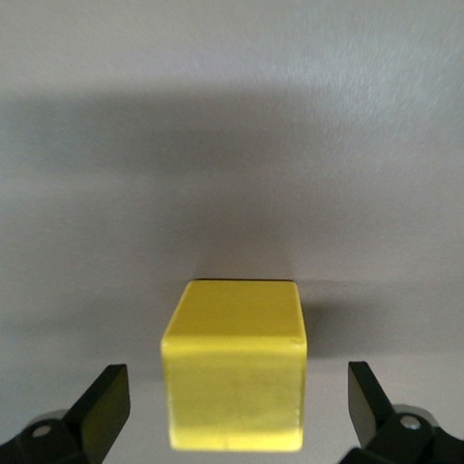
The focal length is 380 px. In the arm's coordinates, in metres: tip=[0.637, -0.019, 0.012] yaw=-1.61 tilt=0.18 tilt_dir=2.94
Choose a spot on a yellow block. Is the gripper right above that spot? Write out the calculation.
Yellow block: at (233, 381)
Going straight down, the gripper lands at: (238, 369)
Gap right in the image: about 0.001 m
Gap up in the image: about 0.018 m (measured parallel to the ground, though from here the point appears below the landing spot)
Image right, in the arm's axes = (cos(yaw), sin(yaw)) = (cos(-1.61), sin(-1.61)) = (-0.039, -0.999)
Image up, in the arm's axes = (-sin(yaw), cos(yaw)) = (0.999, -0.039)
Move = gap right * image right + gap up * image up = 0.001 * (-0.039, -0.999) + 0.018 * (0.999, -0.039) = (0.018, -0.002) m
New position = tip + move = (0.637, -0.019) + (0.018, -0.002) = (0.655, -0.021) m
Distance to move = sqrt(0.018^2 + (-0.002)^2) = 0.018 m
Lined up (within 0.02 m)? 0.018 < 0.02, so yes
